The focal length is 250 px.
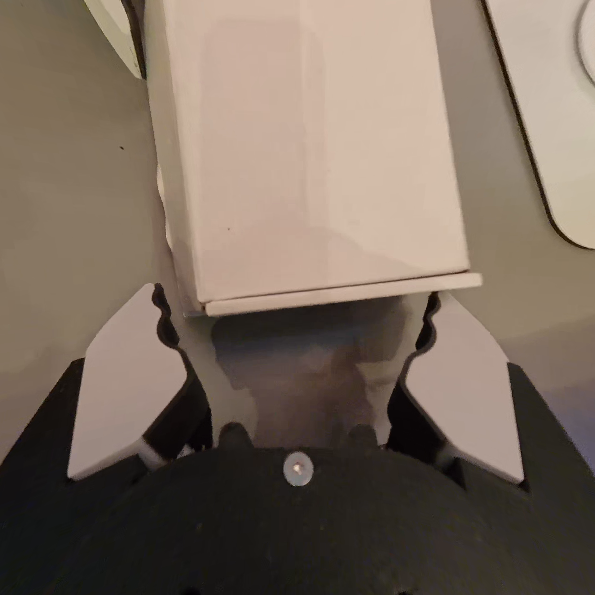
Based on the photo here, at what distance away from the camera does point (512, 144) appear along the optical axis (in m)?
0.153

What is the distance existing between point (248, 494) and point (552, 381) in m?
0.191

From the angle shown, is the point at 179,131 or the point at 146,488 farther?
the point at 179,131

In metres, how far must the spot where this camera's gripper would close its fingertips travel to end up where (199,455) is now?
0.104

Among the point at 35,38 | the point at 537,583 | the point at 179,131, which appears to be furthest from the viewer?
the point at 35,38

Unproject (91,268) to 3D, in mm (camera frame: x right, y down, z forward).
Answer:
(-118, -16, 144)

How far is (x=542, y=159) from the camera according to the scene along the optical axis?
5.89 inches

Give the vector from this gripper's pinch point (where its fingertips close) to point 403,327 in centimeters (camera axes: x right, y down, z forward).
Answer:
(6.3, 2.8, 0.4)

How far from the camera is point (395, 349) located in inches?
5.79

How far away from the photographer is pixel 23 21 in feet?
0.481

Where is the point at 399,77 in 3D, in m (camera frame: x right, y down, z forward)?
(0.040, -0.086, 0.097)

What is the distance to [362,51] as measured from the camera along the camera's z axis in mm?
96

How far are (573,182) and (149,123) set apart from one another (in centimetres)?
25.5

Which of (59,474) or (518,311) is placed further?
(518,311)

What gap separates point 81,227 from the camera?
0.144 m

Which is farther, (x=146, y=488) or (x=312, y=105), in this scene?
(x=312, y=105)

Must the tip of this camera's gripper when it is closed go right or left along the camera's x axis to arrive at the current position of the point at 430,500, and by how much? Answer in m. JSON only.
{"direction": "right", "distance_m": 0.024}

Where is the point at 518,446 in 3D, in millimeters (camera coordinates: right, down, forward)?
(51, 34, 57)

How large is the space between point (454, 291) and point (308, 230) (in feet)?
0.358

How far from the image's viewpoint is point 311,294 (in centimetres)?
9.0

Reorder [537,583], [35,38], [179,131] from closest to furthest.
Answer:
[537,583]
[179,131]
[35,38]

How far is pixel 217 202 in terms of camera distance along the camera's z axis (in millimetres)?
90

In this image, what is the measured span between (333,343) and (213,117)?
0.392ft

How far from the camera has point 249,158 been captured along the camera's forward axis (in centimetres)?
9.1

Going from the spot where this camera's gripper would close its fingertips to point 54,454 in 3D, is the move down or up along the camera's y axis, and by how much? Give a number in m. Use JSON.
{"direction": "down", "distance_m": 0.044}

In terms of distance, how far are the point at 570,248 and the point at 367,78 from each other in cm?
15.9

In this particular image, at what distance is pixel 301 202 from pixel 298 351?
8.5 centimetres
